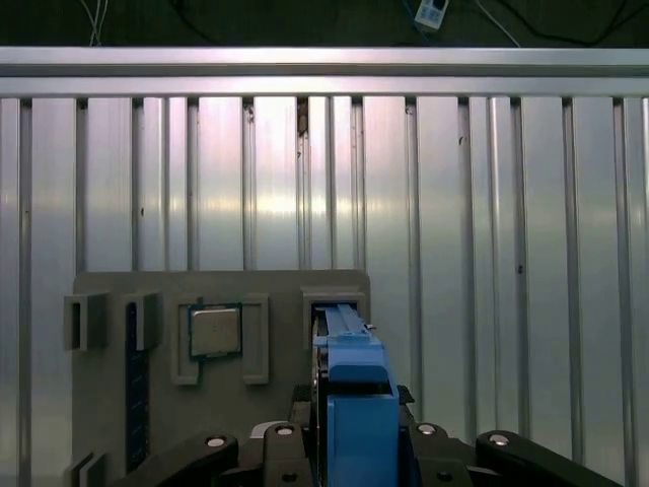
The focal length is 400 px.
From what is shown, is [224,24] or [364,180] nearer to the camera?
[364,180]

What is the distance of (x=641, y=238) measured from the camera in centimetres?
30.1

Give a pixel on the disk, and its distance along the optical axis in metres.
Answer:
(356,407), 0.119 metres

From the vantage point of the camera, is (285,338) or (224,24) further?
(224,24)

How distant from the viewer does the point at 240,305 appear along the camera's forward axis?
10.91 inches

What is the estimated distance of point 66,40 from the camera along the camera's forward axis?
1.133 metres

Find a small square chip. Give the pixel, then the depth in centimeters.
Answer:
[215,332], 27.1 centimeters

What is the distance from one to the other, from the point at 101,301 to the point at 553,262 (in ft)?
1.065

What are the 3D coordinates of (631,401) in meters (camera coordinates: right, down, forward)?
(0.231, 0.115, 0.298)

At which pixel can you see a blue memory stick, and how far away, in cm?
(132, 386), 26.0 cm

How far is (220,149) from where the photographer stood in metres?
0.293

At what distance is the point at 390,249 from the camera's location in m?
0.295

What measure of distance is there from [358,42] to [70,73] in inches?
39.87

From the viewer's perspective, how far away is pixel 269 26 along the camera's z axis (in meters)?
1.139

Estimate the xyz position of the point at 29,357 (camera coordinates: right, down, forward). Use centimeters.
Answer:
(-20.9, 7.8, 28.4)

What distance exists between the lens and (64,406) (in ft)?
0.926

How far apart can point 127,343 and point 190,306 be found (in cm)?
4.4

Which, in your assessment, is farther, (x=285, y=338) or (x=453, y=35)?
(x=453, y=35)

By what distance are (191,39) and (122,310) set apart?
1.095 m

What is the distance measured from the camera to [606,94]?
303 mm
